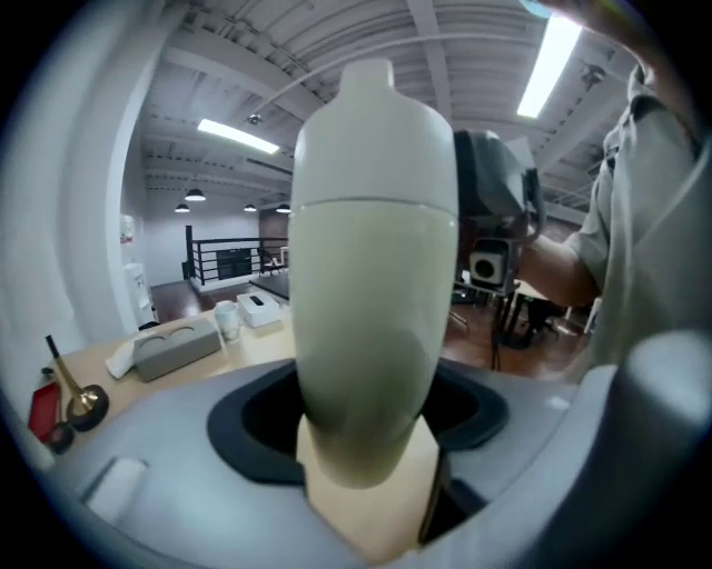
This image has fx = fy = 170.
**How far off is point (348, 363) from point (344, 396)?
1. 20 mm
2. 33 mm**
1

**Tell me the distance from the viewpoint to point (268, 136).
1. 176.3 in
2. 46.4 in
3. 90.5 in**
3

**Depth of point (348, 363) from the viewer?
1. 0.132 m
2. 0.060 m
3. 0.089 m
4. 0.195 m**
2

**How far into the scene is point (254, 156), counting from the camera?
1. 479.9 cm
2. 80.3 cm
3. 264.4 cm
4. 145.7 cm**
3

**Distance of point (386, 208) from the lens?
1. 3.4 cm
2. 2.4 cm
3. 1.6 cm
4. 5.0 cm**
4

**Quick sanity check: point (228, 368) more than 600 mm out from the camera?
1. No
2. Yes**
1

